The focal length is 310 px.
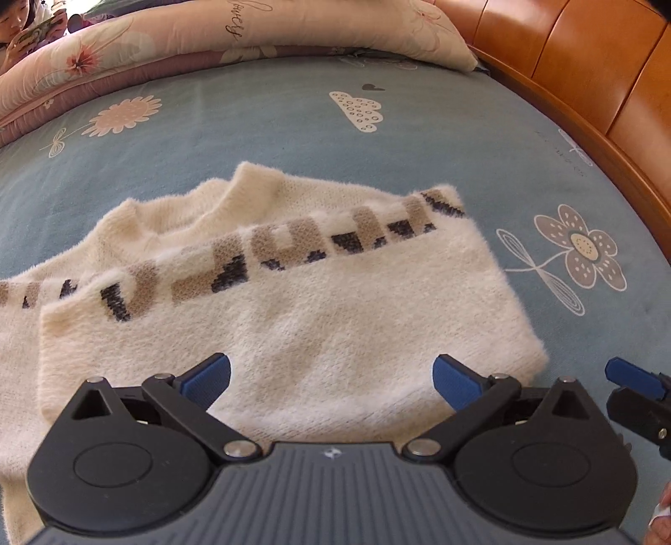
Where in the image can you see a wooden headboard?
(587, 84)

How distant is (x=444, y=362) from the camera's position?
12.6cm

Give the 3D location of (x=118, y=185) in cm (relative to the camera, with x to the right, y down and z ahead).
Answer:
(-24.2, -11.1, 27.9)

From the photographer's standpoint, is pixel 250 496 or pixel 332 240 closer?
pixel 250 496

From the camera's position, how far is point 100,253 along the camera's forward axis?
0.211m

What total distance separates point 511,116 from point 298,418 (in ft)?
2.100

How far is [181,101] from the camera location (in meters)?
0.401

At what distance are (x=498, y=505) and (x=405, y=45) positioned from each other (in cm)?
76.5

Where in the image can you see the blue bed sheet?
(260, 125)

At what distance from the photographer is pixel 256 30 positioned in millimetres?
439

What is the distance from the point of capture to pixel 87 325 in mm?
173

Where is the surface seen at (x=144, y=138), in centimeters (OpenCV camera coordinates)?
(-25.5, -19.7, 33.5)

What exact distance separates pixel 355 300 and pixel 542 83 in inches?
30.33

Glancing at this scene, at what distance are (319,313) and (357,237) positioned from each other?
2.66 inches

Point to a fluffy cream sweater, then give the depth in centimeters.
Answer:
(318, 318), 19.2 centimeters

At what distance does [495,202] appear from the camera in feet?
1.031

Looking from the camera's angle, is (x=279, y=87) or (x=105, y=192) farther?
(x=279, y=87)

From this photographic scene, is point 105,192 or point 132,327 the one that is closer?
point 132,327

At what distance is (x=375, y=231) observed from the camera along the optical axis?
23.2 centimetres

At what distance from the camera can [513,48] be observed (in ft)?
1.790
